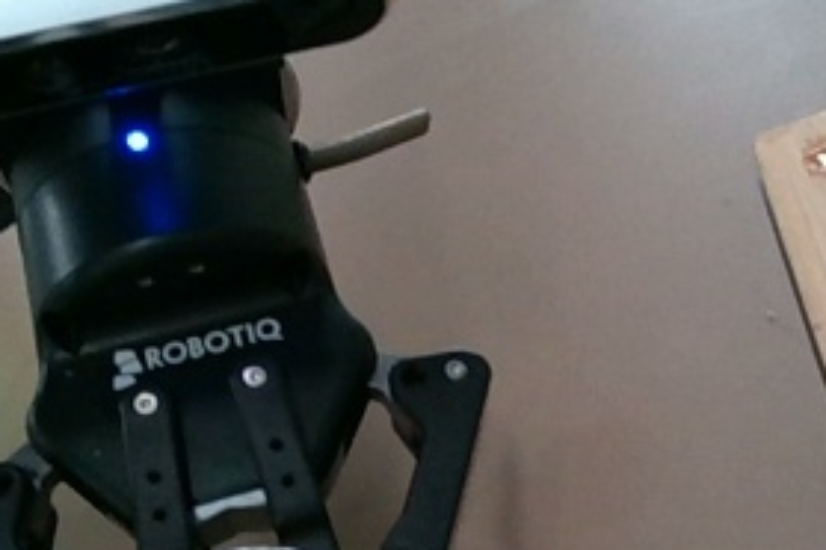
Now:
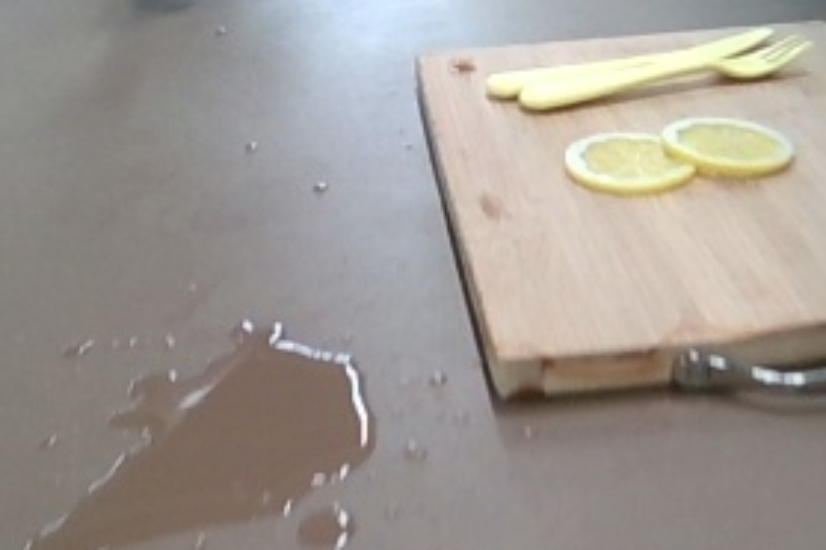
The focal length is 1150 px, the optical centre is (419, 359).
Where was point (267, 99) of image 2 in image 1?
[565, 250]
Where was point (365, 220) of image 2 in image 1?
[737, 508]
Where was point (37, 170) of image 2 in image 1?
hidden
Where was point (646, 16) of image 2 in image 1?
out of view
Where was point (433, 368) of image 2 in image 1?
out of view
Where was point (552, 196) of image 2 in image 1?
out of view
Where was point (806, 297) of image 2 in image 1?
out of view
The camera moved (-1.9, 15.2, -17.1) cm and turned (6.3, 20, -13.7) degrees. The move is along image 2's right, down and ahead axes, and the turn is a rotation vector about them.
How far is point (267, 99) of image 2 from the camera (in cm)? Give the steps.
Same point in image 1: (565, 250)
Lens distortion: small
Without the rotation = (565, 250) rotated by (-6.3, -20, 13.7) degrees = (169, 366)
Shift in y = 366 - 99 = 267 px
Pixels from centre = 366 - 359 = 7 px
Depth = (focal length * move down - pixels from centre * move ahead) / shift = (1150 * 15.2 - 7 * (-17.1)) / 267 = (17480 - (-119.7)) / 267 = 17599.7 / 267 = 65.9 cm
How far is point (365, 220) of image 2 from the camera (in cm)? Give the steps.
Same point in image 1: (737, 508)
Lens distortion: small
Without the rotation = (737, 508) rotated by (-6.3, -20, 13.7) degrees = (274, 656)
Shift in y = 656 - 220 = 436 px
Pixels from centre = 656 - 359 = 297 px
Depth = (focal length * move down - pixels from centre * move ahead) / shift = (1150 * 15.2 - 297 * (-17.1)) / 436 = (17480 - (-5078.7)) / 436 = 22558.7 / 436 = 51.7 cm
